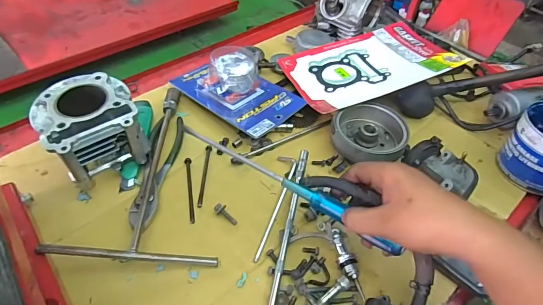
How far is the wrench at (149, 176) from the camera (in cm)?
49.3
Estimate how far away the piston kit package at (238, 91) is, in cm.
58.5
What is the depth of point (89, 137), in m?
0.436
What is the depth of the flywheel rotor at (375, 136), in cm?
53.1
